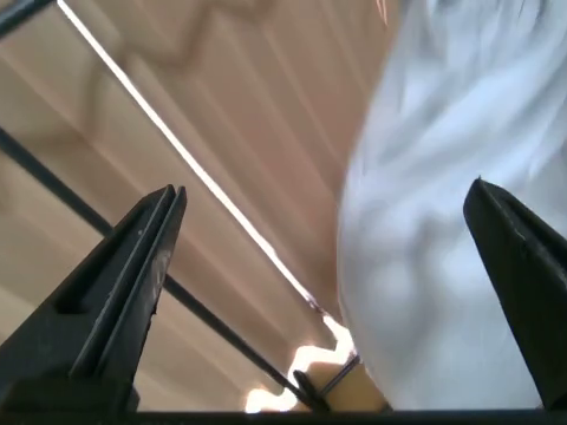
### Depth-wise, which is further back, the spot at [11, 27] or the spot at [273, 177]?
The spot at [273, 177] sits farther back.

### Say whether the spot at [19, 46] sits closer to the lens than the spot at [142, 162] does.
yes

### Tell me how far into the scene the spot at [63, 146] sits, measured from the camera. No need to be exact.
68 centimeters from the camera.

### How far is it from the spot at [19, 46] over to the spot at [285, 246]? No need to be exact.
It's about 66 centimeters.

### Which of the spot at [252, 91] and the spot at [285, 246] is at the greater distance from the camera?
Looks like the spot at [285, 246].

